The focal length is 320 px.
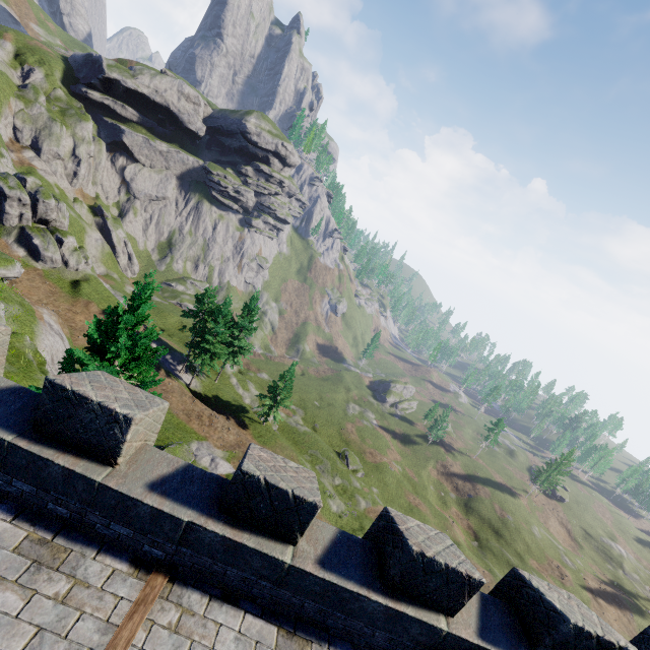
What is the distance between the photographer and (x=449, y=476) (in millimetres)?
69000

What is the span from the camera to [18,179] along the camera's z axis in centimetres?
3853

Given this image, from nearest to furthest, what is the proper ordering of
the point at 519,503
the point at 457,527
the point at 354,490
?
1. the point at 354,490
2. the point at 457,527
3. the point at 519,503

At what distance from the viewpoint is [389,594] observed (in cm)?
509

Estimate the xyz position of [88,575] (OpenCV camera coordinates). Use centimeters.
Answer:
(-324, 343, 445)

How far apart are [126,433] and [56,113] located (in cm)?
8014

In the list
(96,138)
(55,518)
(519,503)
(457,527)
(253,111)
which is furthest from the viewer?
(253,111)

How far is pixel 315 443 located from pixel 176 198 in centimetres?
6303

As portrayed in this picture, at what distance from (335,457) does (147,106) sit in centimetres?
7967

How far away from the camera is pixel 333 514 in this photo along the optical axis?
3697 cm

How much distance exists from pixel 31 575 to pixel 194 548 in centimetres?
195

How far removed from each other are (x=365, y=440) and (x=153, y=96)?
81755 mm

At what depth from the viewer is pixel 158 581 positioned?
4.72 m

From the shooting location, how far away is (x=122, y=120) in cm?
6919

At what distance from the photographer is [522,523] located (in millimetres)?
63469

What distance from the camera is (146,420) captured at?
199 inches

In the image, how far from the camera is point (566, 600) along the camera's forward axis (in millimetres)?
5836

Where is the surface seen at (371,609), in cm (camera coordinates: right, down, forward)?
(70, 435, 496)

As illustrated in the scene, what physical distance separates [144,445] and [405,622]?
497 cm

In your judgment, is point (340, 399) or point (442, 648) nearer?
point (442, 648)

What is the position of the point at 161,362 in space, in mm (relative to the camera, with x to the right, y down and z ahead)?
(-20674, 4702, 41219)

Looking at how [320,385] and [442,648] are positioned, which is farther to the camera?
[320,385]
